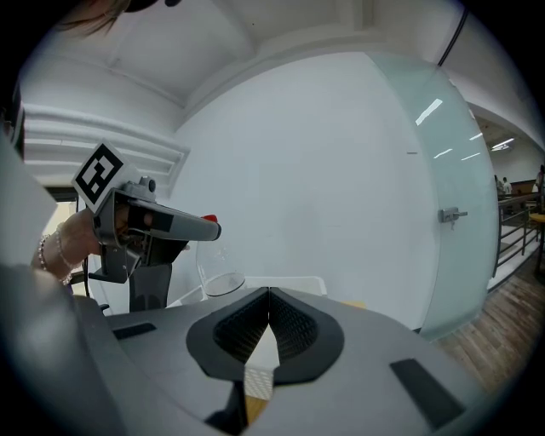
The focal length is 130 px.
Question: The spot at pixel <255, 128> is how far from the camera? Roughly is fine.
Answer: 86 cm

Question: Which of the two, the spot at pixel <364, 225> or the spot at pixel <255, 211>, is further from the camera?
Answer: the spot at pixel <255, 211>

Question: Which of the spot at pixel <164, 201> and the spot at pixel <341, 297> is the camera farther from?
Answer: the spot at pixel <164, 201>

Question: Say the depth of the spot at pixel <249, 183>. Roughly is fine.
Answer: 90 cm

Question: How far from the camera would you say the spot at pixel <336, 180> is? Roughly is fine.
Answer: 70 cm

Question: Distance from the spot at pixel <255, 211> to the spot at pixel <364, 225>? Roughly is fine.
Answer: 70 cm

Question: Between the spot at pixel <164, 201> and the spot at pixel <341, 297>, how far is it? Roughly is fine.
Answer: 197 cm

